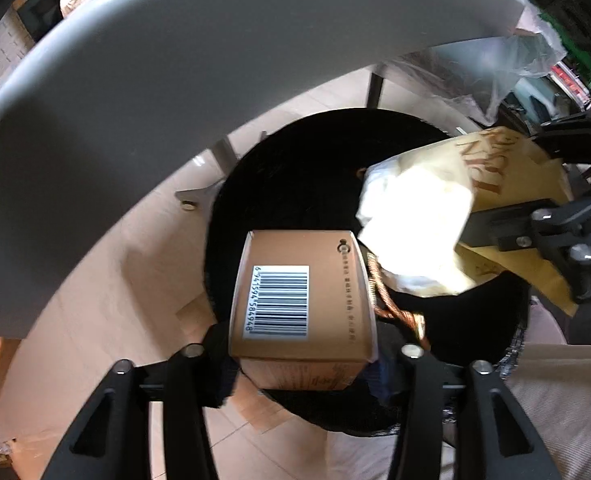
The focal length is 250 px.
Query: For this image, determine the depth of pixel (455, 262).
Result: Approx. 0.079 m.
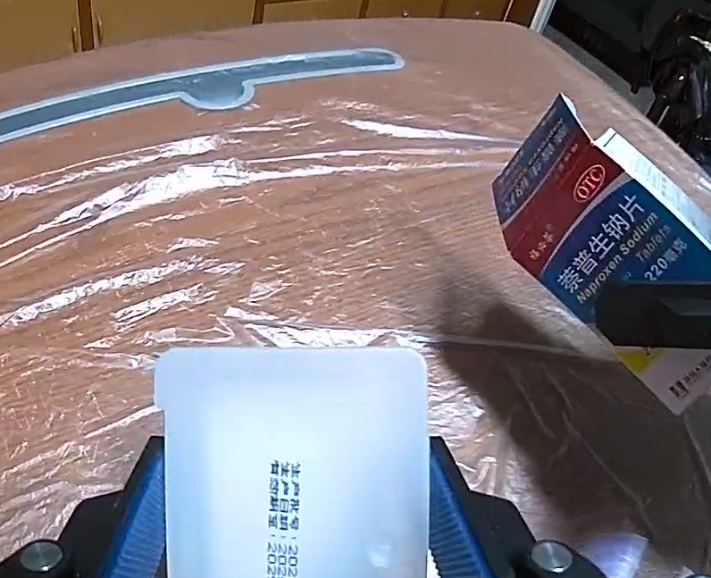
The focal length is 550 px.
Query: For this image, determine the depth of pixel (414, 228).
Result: Approx. 0.233 m.
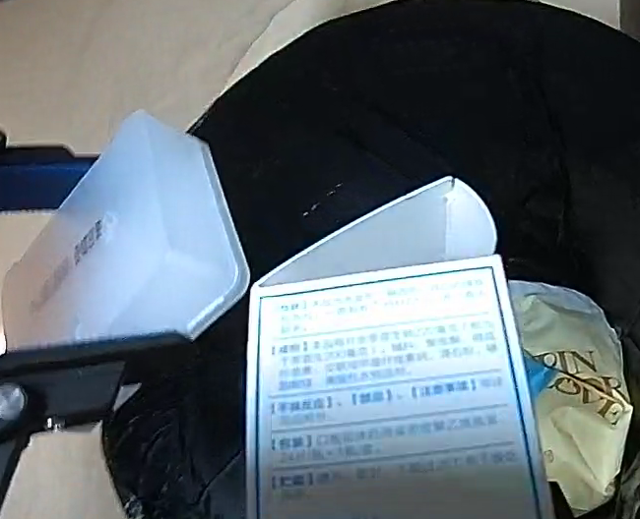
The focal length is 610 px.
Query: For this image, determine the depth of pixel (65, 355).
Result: Approx. 0.116 m.
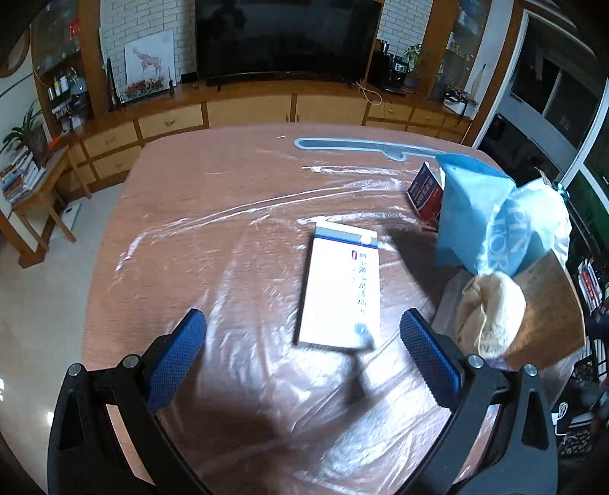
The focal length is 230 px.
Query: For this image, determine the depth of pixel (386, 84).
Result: Approx. 1.392 m.
